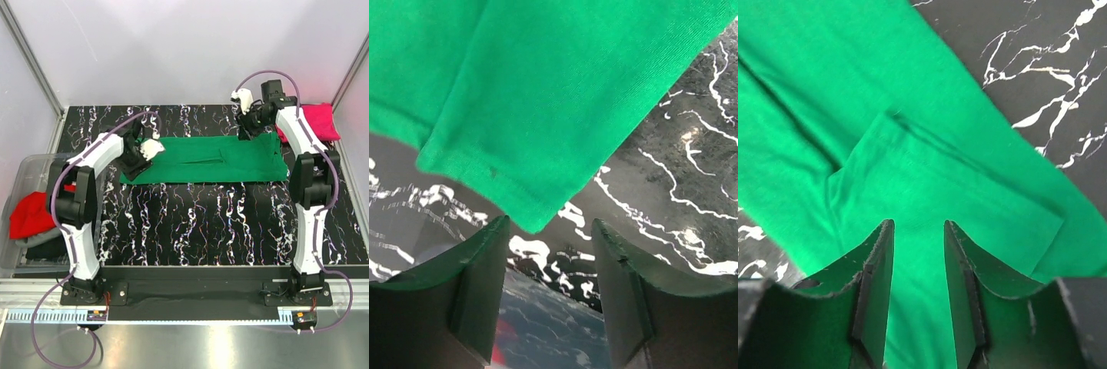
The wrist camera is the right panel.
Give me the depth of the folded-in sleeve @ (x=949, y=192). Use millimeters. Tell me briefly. 247 mm.
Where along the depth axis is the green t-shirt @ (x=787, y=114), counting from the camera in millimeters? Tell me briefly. Roughly 249 mm.
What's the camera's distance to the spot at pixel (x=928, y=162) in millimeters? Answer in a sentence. It's 245 mm away.
